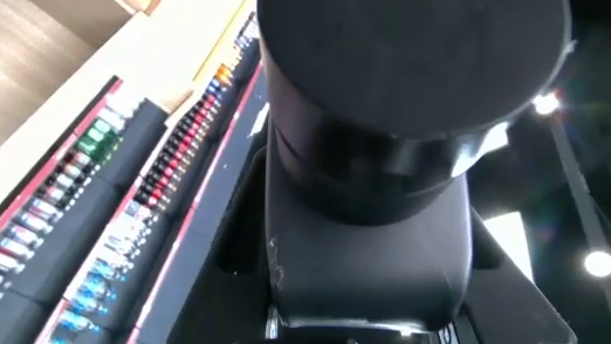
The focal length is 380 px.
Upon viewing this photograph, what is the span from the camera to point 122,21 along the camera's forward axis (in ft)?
2.615

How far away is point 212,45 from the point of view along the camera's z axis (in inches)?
42.41

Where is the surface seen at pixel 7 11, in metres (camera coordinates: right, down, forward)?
(-0.570, -0.308, 0.727)

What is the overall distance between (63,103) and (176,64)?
391mm

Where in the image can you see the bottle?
[146, 190]

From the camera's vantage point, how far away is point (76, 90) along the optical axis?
0.620 meters

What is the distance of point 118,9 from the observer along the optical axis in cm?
78.0

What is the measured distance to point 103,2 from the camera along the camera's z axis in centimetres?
77.0

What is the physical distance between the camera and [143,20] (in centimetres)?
78.2

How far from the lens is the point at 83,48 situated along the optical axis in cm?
84.1

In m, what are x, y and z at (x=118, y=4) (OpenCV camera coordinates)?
(-0.376, -0.339, 0.768)

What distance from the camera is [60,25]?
0.808 metres
